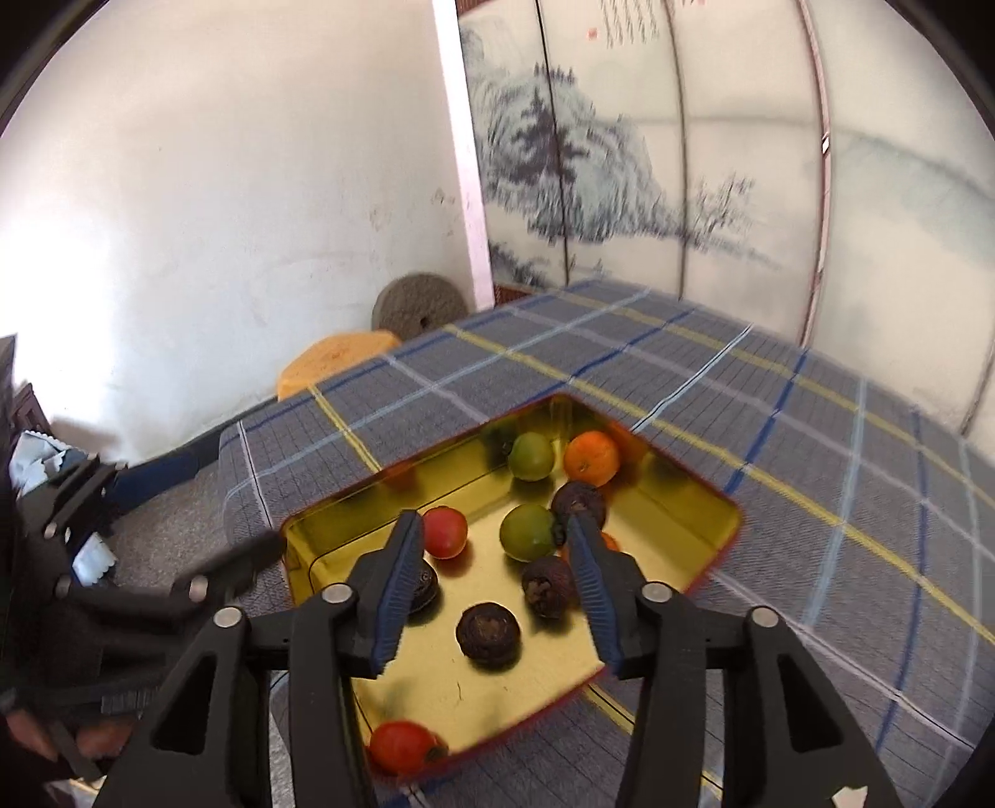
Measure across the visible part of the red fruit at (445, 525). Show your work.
Physical span ≈ 3.3 cm
Opposite edges: (444, 506), (448, 558)
Span in the image = sqrt((448 - 444)^2 + (558 - 506)^2) = 52 px
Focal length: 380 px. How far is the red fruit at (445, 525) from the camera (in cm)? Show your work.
Depth = focal length * physical span / span in the image = 380 * 3.3 / 52 = 24.1 cm
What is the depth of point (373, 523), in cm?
25.9
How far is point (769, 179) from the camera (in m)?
0.580
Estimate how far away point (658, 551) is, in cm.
22.5
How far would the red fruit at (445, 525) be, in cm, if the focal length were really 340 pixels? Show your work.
Depth = focal length * physical span / span in the image = 340 * 3.3 / 52 = 21.6 cm
